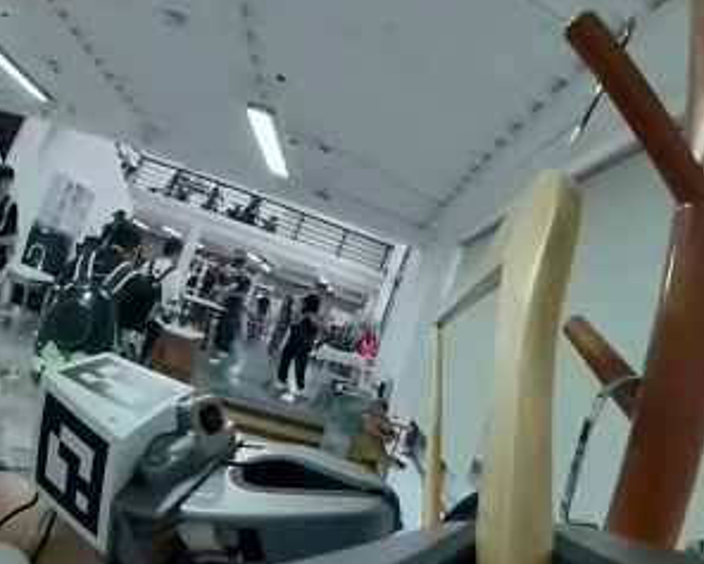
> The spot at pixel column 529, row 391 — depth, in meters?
0.09 m
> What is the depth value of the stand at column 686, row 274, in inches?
4 in
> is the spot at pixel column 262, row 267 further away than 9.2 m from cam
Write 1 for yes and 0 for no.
0
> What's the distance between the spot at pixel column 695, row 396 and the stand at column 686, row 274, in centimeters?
5 cm
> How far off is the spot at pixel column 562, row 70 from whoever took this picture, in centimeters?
151 cm
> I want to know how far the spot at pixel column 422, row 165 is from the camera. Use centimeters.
321 cm
